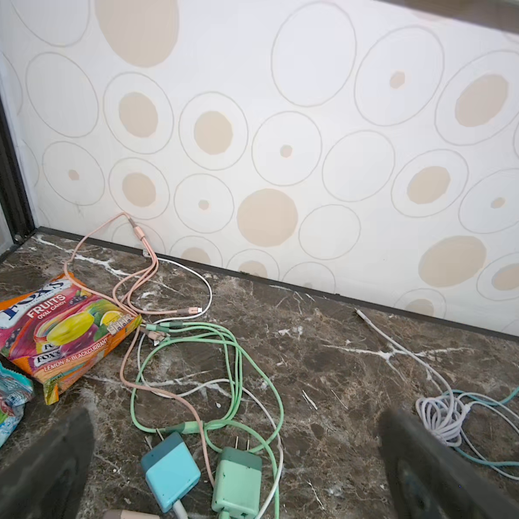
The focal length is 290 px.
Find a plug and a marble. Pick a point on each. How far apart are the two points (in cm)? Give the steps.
Plug: pixel (236, 496), depth ≈ 26.0 cm
Marble: pixel (340, 375), depth ≈ 40.9 cm
Gap across the image ≈ 15.4 cm
Depth gap = 40.9 − 26.0 = 14.9 cm
Distance = √(gap across the image² + depth gap²) = √(15.4² + 14.9²) = 21.4 cm
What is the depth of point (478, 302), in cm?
55.2
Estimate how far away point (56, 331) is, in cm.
34.3
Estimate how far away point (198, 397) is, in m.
0.348
